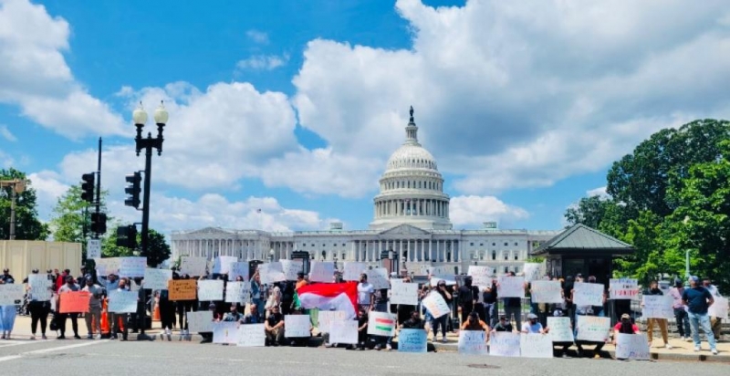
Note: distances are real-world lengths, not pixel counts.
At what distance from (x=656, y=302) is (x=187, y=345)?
13.0 m

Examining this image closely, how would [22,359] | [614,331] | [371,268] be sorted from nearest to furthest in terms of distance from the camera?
[22,359]
[614,331]
[371,268]

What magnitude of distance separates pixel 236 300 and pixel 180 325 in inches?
108

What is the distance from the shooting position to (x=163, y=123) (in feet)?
77.3

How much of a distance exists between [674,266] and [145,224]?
147 feet

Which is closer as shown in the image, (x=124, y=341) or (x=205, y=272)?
(x=124, y=341)

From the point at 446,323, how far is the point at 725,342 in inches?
328

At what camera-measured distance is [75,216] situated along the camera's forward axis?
6212 cm

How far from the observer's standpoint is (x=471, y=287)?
21.8 meters

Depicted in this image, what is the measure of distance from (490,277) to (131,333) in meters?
11.4

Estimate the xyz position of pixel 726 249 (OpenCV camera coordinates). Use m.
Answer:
(21.96, 3.74, 43.88)

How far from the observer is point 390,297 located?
22688 mm

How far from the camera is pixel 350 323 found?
1955 centimetres

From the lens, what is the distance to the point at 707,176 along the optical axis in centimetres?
4425

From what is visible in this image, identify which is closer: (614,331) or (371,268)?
(614,331)

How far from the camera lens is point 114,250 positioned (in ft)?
253

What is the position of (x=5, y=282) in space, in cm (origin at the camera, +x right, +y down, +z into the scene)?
(-1130, 297, 2275)

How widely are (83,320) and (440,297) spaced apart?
51.9 ft

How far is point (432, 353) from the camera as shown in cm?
1878

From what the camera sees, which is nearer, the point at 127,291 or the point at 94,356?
the point at 94,356

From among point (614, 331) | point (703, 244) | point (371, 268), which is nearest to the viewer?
point (614, 331)

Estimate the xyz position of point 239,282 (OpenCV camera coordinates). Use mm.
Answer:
(-3824, 2879, 22031)

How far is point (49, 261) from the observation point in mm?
39781
